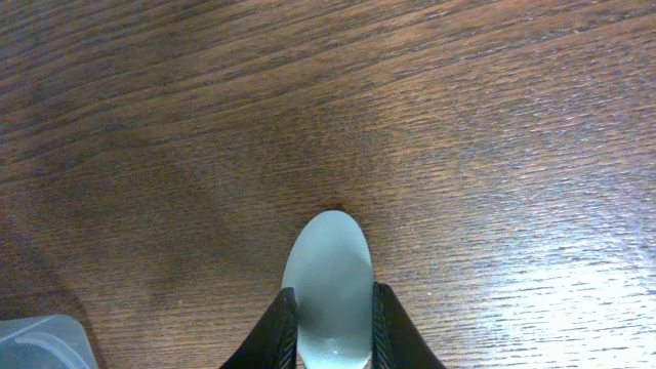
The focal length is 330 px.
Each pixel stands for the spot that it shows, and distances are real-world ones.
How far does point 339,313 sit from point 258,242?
38 mm

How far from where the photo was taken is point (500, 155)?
0.094 meters

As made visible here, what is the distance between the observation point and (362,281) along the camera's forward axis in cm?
9.2

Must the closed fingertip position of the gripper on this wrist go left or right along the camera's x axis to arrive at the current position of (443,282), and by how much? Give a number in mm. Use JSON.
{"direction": "right", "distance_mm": 37}

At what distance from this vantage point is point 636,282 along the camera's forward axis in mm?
92

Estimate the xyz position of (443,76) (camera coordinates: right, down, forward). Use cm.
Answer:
(3.3, -3.0, 9.4)

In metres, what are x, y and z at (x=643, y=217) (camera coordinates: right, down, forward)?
(0.086, 0.009, 0.090)

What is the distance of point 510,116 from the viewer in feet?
0.301

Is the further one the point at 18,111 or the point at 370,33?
the point at 18,111

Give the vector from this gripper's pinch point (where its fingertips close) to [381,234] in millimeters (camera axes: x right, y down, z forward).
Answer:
(18, -19, 9)

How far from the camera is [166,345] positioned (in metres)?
0.125

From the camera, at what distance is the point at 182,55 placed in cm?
10.6

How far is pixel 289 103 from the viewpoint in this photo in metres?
0.102

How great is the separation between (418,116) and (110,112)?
0.338ft

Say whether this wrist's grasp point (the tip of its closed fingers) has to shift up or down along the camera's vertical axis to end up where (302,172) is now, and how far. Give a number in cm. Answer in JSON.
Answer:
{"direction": "up", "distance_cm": 3.8}

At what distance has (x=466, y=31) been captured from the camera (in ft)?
0.298

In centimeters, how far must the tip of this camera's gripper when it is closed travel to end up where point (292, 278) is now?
1.2

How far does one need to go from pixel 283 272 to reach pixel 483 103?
3.16 inches

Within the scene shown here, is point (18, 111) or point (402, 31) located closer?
point (402, 31)

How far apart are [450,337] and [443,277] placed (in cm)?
2.0

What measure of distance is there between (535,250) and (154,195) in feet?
0.405

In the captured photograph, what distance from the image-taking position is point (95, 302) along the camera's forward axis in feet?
0.420

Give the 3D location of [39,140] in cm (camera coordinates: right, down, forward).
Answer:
(-10.5, -1.6, 12.1)

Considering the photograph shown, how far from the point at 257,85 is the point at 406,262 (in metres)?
0.072
